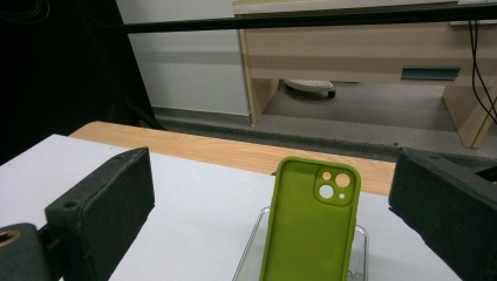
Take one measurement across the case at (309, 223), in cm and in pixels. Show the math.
True size ≈ 7.5 cm
Edges: (270, 217), (354, 230)
Size in the image = √((354 − 270)² + (230 − 217)²) = 85 px
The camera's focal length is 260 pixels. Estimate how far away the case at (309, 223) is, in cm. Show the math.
Distance from the camera = focal length × true size / size in the image = 260 × 7.5 / 85 = 22.9 cm
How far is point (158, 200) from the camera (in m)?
0.383
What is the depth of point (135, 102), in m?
1.576
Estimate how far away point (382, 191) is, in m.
0.368
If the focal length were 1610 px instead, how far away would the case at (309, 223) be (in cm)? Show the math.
Distance from the camera = focal length × true size / size in the image = 1610 × 7.5 / 85 = 142.1 cm
